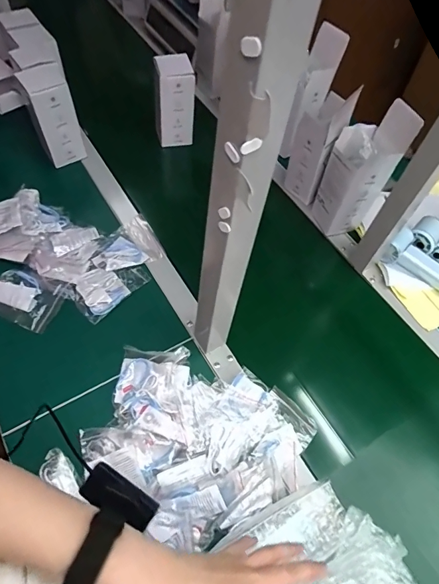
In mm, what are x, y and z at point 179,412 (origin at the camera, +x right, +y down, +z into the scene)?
(-55, 167, 533)

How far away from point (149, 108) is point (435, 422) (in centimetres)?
84.9

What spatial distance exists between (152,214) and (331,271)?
503mm

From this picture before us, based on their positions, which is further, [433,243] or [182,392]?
[433,243]

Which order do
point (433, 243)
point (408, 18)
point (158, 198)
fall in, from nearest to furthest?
1. point (433, 243)
2. point (158, 198)
3. point (408, 18)

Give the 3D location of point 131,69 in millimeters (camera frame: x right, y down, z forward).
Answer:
(-345, -875, 1518)

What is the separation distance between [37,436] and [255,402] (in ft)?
1.020

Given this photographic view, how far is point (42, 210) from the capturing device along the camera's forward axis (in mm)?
718

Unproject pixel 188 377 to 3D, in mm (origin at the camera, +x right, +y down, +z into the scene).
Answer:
(-48, 130, 586)

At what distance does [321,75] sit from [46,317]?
668 mm

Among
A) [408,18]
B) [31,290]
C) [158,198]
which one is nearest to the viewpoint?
[31,290]

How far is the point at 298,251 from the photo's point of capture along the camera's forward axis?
0.927m

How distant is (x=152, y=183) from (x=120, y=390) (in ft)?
1.941

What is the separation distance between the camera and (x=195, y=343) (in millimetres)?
630

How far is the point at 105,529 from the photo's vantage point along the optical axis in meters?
0.302

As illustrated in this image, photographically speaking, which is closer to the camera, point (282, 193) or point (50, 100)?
point (50, 100)

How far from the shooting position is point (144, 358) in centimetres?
60.4

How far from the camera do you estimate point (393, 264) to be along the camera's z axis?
722mm

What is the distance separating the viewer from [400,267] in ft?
2.365

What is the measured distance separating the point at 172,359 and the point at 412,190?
432mm

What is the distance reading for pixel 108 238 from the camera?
0.698 metres

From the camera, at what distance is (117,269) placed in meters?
0.676

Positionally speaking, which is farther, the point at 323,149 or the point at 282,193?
the point at 282,193
